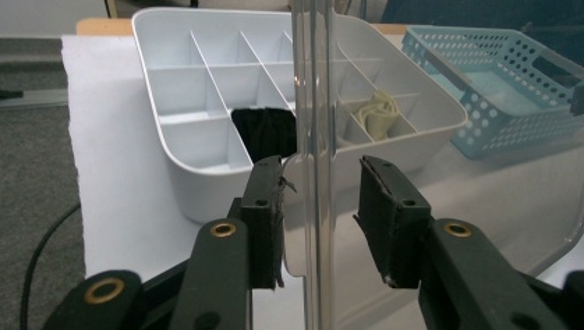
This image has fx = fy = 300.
Input: Need the closer of the surface at column 48, row 31 and the surface at column 24, row 256 to the camera. Return JSON.
Output: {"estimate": "surface at column 24, row 256"}
Input: In this image, is the surface at column 96, row 105 over 30 inches away from the camera? Return JSON.
Output: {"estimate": false}
Input: Is it the case that the surface at column 188, row 88 is closer to the camera than the surface at column 264, row 294? Return JSON.
Output: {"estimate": false}
Input: The surface at column 264, row 294 from the surface at column 24, row 256, distance in inches? Roughly is fine. Return JSON.
Output: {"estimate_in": 34}
Input: Depth to the surface at column 159, row 251, please. Report lengths in inches. Roughly is fine. Return JSON.
Output: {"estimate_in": 9}
Input: Find the depth of the surface at column 18, row 52. Report lengths in inches. Roughly is fine. Return JSON.
Output: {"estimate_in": 47}
